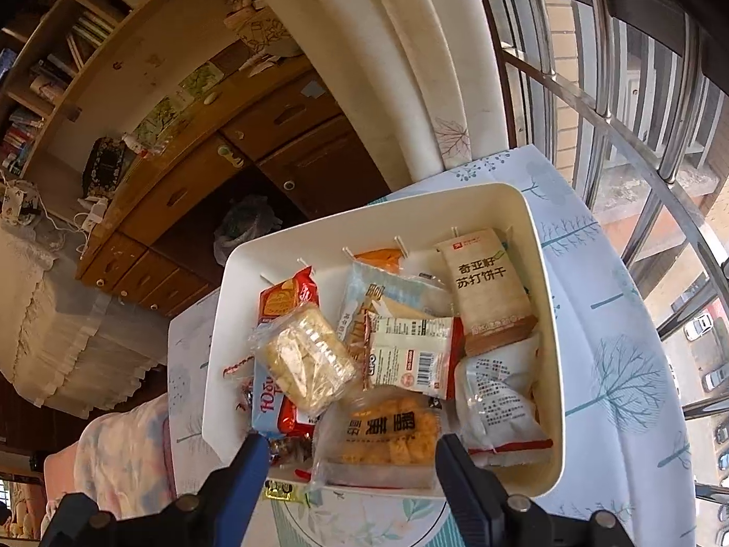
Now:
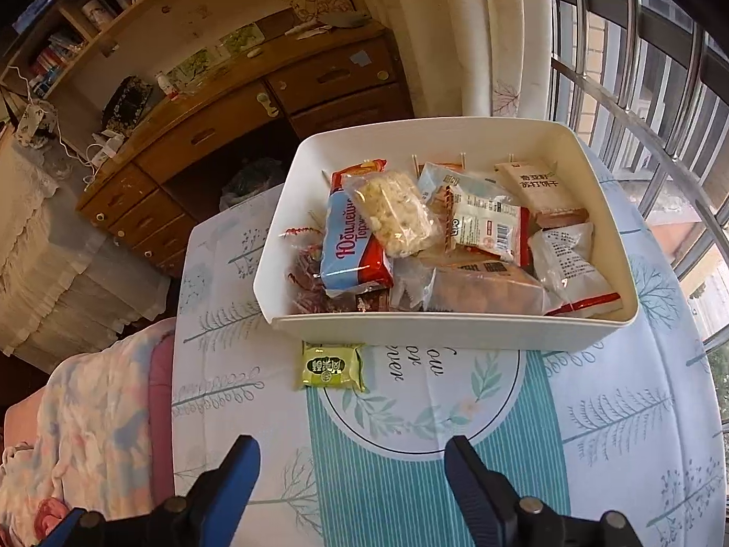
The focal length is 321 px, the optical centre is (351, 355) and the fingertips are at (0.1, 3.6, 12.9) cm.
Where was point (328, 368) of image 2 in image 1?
[280, 489]
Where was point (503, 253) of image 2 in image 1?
[425, 388]
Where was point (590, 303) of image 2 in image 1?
[518, 448]
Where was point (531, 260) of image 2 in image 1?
[455, 398]
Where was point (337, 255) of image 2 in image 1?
[261, 408]
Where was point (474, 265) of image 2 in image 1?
[384, 418]
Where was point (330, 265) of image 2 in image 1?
[257, 416]
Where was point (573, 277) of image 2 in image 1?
[497, 423]
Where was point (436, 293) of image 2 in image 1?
[339, 462]
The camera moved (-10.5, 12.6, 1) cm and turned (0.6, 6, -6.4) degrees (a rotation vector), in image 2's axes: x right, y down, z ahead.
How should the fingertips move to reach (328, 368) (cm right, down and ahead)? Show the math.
Match in image 1: (280, 489)
Lens distortion: too large to triangulate
Depth by eye ≈ 30.5 cm
Right of the camera = (x - centre x) × depth / focal length = (328 - 351) × 30.5 / 321 = -2.2 cm
Down from the camera = (y - centre y) × depth / focal length = (368 - 355) × 30.5 / 321 = 1.2 cm
From the fingertips = (right, down, depth) - fingertips = (-2.2, 1.2, 30.5) - (0.1, 3.6, 12.9) = (-2.3, -2.4, 17.6) cm
Between the fingers? no
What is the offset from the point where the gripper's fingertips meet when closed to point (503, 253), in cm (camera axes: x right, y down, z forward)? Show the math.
Match in image 1: (425, 388)
Lens distortion: too large to triangulate
Depth by eye ≈ 25.2 cm
Right of the camera ≈ 13.5 cm
Down from the camera ≈ -9.1 cm
From the fingertips = (right, down, depth) - fingertips = (13.5, -9.1, 25.2) - (0.1, 3.6, 12.9) = (13.4, -12.7, 12.3) cm
Between the fingers? no
